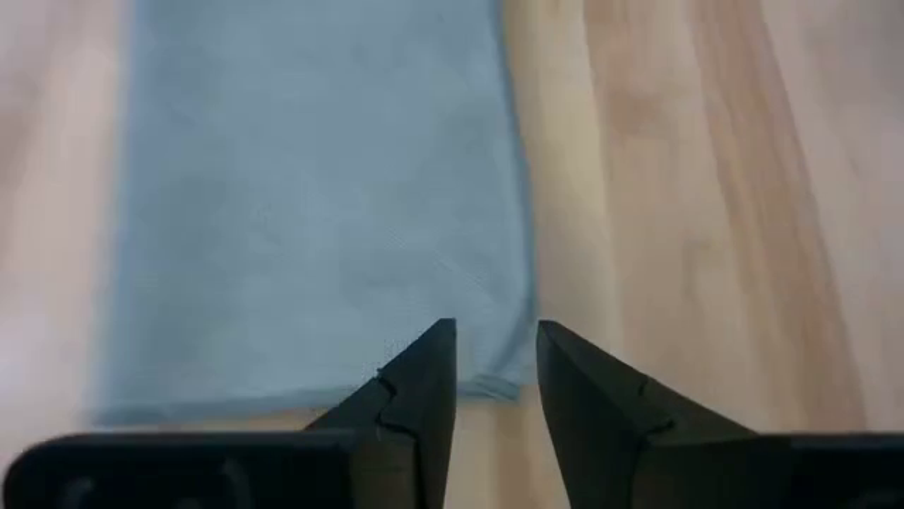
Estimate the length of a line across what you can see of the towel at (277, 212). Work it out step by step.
Real size ≈ 15.2 cm
Edges: (119, 212), (528, 212)
Size in the image = 528 − 119 = 409 px
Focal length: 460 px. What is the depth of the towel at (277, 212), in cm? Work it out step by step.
Depth = focal length × real size / size in the image = 460 × 15.2 / 409 = 17.1 cm
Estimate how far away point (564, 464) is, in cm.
8.7
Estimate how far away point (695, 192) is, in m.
0.169
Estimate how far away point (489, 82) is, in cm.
18.1
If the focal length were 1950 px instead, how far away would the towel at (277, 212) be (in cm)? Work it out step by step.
Depth = focal length × real size / size in the image = 1950 × 15.2 / 409 = 72.5 cm
